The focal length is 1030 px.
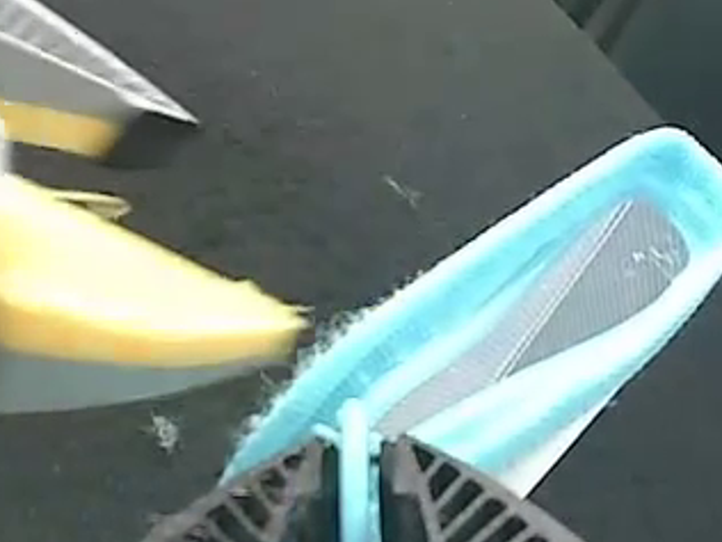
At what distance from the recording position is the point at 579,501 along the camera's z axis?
0.400m

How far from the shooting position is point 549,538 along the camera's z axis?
4.12 inches

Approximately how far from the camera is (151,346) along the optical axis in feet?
0.464

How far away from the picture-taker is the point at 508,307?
162mm

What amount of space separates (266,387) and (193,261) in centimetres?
6.5

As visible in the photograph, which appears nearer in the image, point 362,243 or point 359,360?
point 359,360

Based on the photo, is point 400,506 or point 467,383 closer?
point 400,506

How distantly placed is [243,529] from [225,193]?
35.6 centimetres

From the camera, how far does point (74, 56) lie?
7.47 inches

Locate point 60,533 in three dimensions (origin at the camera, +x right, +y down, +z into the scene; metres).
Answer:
(-0.097, 0.085, 0.344)

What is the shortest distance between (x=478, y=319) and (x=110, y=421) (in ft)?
0.804

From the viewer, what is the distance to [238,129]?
1.589ft

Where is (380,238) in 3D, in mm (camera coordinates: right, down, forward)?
(9, -14, 464)

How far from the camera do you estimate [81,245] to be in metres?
0.142

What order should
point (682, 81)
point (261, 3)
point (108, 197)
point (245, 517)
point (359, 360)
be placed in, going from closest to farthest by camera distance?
point (245, 517), point (359, 360), point (108, 197), point (261, 3), point (682, 81)

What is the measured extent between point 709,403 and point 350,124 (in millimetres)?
213

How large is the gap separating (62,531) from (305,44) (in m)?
0.287

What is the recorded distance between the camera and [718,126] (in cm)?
85.2

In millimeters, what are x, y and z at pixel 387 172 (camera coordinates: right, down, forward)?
(13, -47, 492)

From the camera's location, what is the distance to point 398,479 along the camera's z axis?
12.0cm

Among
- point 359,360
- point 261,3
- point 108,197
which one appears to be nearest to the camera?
point 359,360

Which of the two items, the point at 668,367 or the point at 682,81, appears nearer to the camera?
the point at 668,367

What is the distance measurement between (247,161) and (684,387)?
220mm
